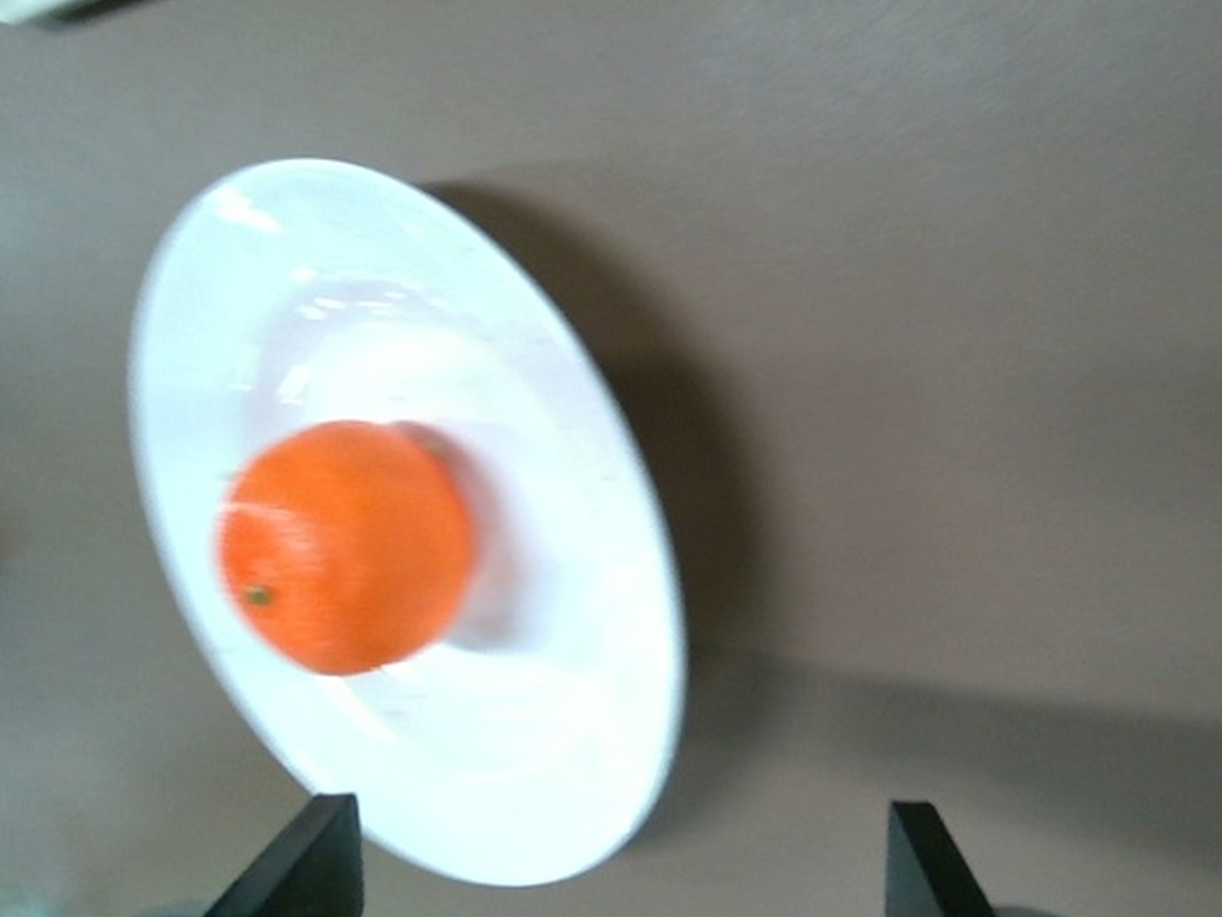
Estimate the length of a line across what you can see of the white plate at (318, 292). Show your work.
Actual size ~ 21.9 cm
Endpoints: (234, 177), (580, 871)
Size in the image = sqrt((580 - 234)**2 + (871 - 177)**2) = 775 px
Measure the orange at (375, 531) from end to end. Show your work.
Actual size ~ 6.9 cm
Endpoints: (238, 601), (459, 490)
Size in the image = sqrt((459 - 238)**2 + (601 - 490)**2) = 247 px
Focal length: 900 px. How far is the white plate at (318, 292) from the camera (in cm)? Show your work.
Distance from the camera = focal length * actual size / size in the image = 900 * 21.9 / 775 = 25.4 cm
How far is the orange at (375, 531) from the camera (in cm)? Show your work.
Distance from the camera = focal length * actual size / size in the image = 900 * 6.9 / 247 = 25.1 cm
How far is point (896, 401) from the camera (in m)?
0.202
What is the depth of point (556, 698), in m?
0.278
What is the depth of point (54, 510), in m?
0.453
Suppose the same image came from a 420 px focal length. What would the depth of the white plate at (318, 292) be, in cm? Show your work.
Distance from the camera = focal length * actual size / size in the image = 420 * 21.9 / 775 = 11.9 cm
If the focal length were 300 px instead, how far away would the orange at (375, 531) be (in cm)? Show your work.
Distance from the camera = focal length * actual size / size in the image = 300 * 6.9 / 247 = 8.4 cm
